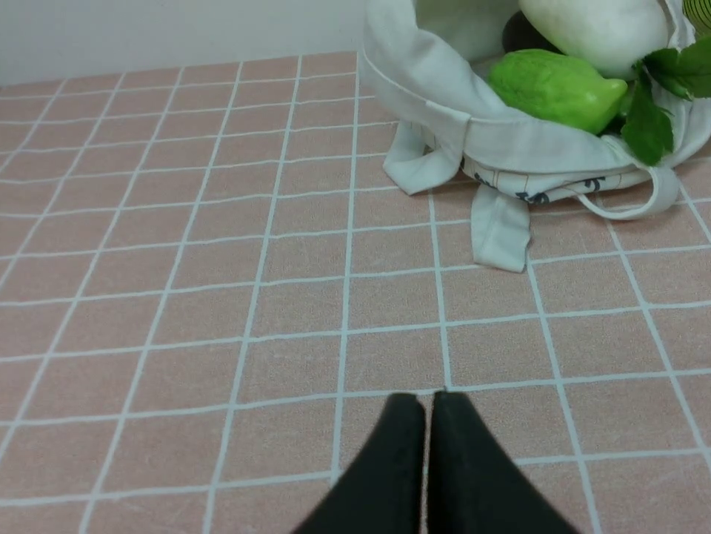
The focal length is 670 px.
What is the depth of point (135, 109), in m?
0.488
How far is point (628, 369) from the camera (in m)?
0.289
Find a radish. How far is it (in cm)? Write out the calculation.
Pixel: (606, 32)
Edges: (548, 40), (668, 40)
Apparent size = 668 − 548 = 120 px
Real size ≈ 6.5 cm
Distance from the camera = focal length × real size / apparent size = 670 × 6.5 / 120 = 36.3 cm
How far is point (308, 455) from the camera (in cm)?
26.5
